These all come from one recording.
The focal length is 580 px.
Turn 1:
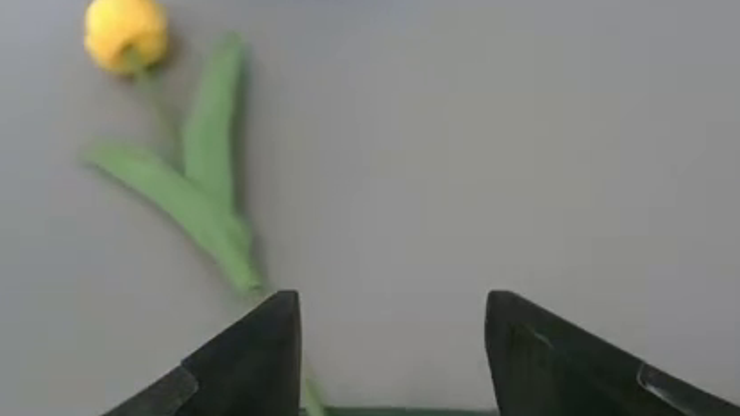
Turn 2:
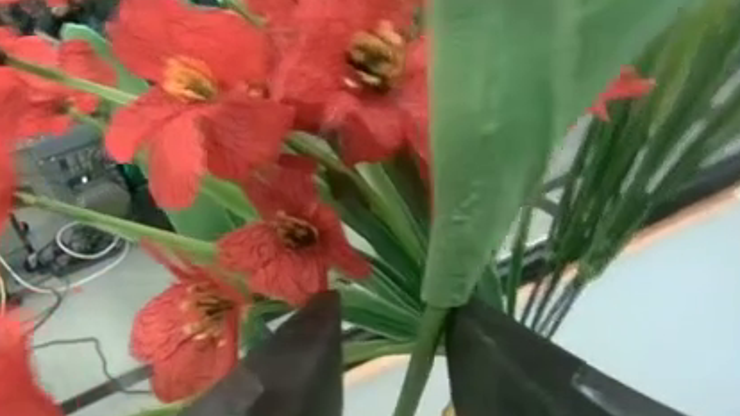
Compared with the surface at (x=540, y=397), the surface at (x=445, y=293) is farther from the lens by 2.7 centimetres.
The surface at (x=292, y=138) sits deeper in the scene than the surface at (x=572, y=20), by 2.1 centimetres.
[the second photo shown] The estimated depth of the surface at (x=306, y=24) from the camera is 9.1 centimetres.
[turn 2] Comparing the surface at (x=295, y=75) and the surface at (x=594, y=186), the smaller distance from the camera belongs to the surface at (x=295, y=75).
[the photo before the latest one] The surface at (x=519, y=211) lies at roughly 19.0 centimetres from the camera.
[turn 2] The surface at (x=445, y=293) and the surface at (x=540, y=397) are 2.9 centimetres apart.
